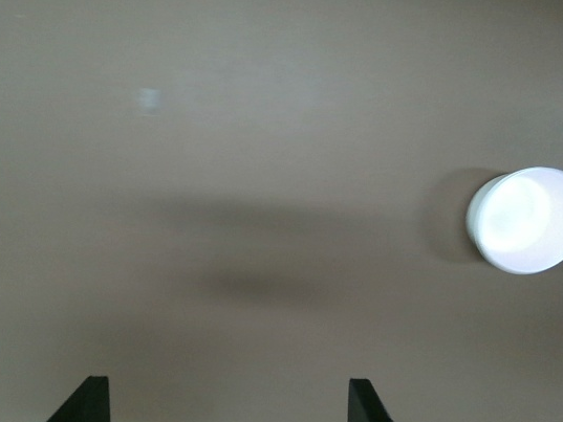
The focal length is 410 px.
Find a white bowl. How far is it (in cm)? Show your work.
Position in the image: (528, 215)
Opposite edges: (515, 171), (544, 269)
Span in the image = √((544 - 515)² + (269 - 171)²) = 102 px
Physical span ≈ 12.2 cm
Depth = focal length · physical span / span in the image = 410 · 12.2 / 102 = 49.0 cm
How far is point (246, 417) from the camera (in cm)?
55.1
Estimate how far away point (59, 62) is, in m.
0.446
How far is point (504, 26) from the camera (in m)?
0.438
